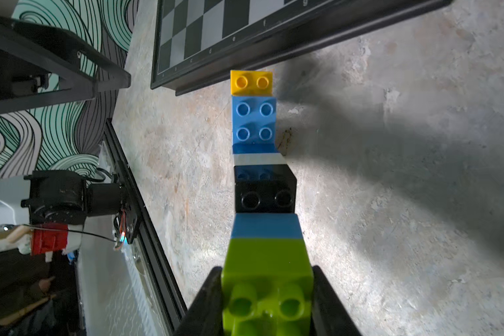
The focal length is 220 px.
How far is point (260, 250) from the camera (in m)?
0.089
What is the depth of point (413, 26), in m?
0.144
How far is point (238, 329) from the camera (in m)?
0.077
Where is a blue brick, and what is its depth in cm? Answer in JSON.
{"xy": [255, 225], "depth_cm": 10.5}
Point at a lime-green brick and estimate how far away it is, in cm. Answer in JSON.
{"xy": [266, 275], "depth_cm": 7.8}
